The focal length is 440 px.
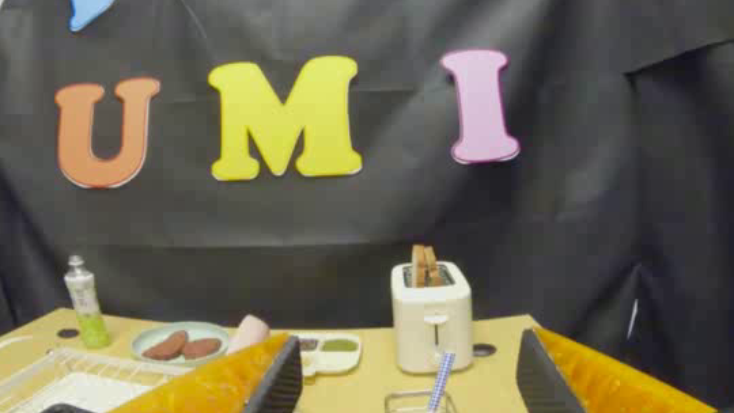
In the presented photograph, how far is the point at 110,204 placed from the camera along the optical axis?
3.121 ft

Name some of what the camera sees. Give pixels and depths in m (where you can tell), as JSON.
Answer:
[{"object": "green bottle", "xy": [86, 304], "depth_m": 0.687}, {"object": "small white tray", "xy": [332, 352], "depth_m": 0.732}, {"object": "white wire dish rack", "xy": [56, 375]}, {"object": "spoon", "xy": [438, 386]}, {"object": "white toaster", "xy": [431, 315], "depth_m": 0.650}]

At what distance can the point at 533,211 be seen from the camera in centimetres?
98.3

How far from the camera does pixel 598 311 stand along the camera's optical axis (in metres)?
0.988

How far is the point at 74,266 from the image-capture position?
690 millimetres

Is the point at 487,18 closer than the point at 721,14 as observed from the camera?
No

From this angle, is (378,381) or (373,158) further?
(373,158)

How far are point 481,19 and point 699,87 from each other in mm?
553

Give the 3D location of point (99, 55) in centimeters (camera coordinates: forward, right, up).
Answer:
(92.5, -71.9, 42.7)

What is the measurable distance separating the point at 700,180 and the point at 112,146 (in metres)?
1.343

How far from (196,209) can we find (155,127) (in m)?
0.250

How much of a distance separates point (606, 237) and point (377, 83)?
70.2cm

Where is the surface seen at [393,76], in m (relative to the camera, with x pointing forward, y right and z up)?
(0.964, 0.057, 0.340)

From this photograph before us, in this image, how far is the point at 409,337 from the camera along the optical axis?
66.3 centimetres

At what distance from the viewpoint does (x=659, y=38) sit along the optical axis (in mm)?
763

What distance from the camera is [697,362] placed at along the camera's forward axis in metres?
0.674

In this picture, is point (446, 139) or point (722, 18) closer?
point (722, 18)

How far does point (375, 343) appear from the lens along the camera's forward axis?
32.12 inches
